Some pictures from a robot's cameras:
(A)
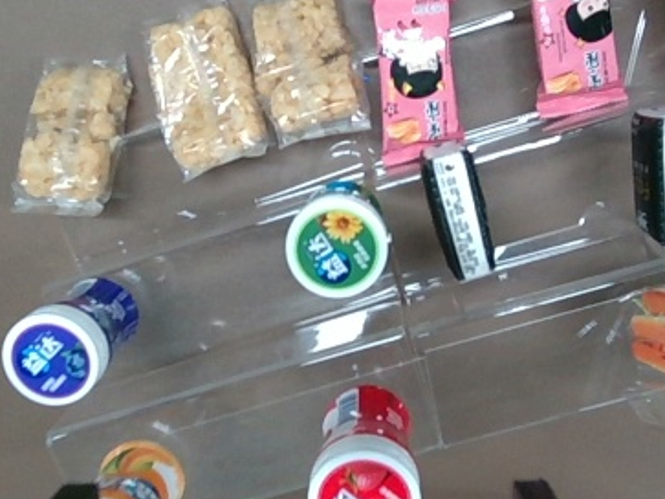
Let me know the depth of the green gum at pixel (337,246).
~37.6 centimetres
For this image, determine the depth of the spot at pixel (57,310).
~39.8 centimetres
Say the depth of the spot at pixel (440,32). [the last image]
~44.7 centimetres
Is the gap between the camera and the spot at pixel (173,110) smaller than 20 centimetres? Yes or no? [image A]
No
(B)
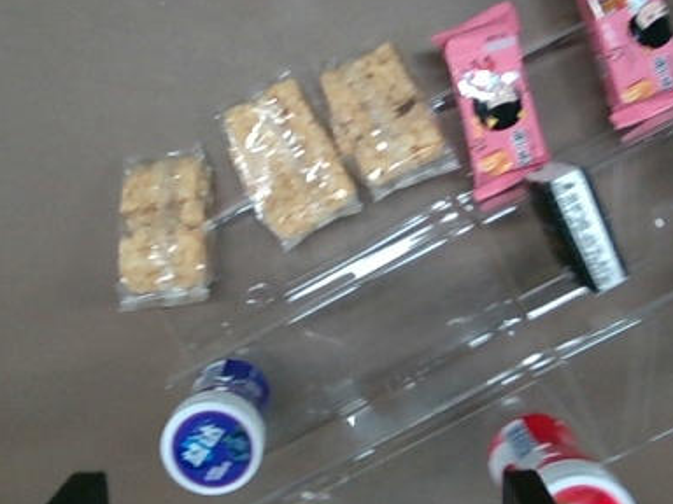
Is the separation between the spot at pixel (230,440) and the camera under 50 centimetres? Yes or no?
Yes
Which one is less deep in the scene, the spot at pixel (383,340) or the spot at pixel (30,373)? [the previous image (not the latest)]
The spot at pixel (30,373)
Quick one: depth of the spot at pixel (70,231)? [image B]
~52.7 centimetres
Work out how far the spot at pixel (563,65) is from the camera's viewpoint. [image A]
~44.7 centimetres
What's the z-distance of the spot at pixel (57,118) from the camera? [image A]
~50.2 centimetres
